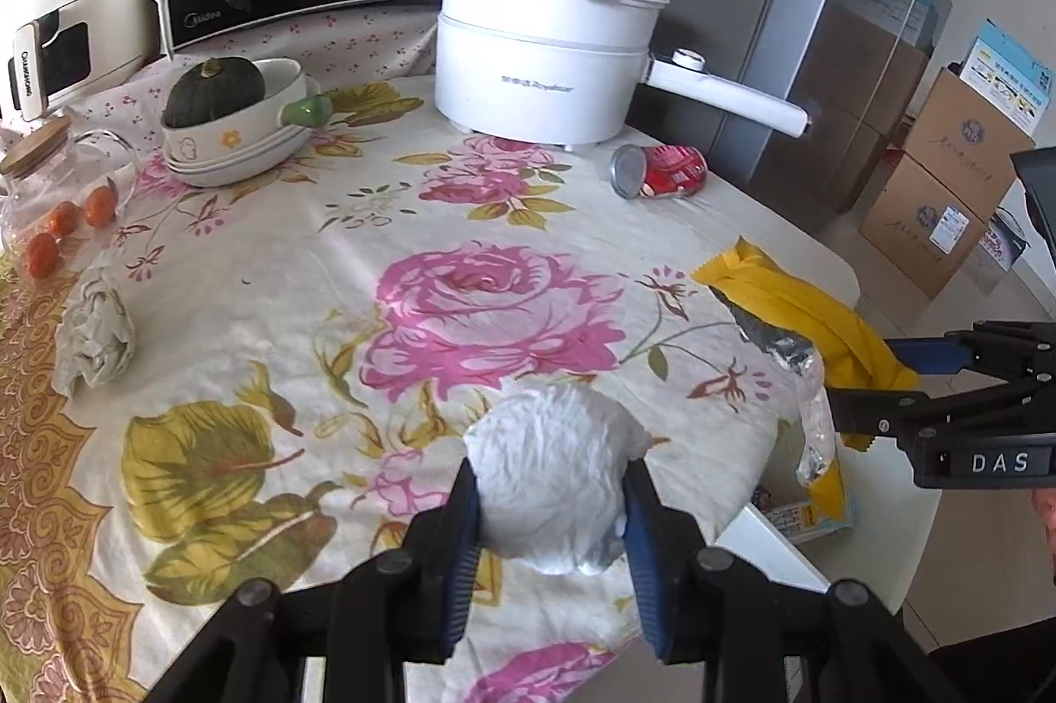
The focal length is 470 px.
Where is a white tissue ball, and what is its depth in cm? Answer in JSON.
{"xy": [548, 455], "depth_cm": 11.2}
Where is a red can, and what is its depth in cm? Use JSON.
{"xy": [641, 170], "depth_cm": 37.5}
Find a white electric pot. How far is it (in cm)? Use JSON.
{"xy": [544, 57], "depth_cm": 34.9}
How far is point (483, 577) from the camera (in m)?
0.19
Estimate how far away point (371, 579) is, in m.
0.07
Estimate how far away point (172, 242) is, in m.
0.28
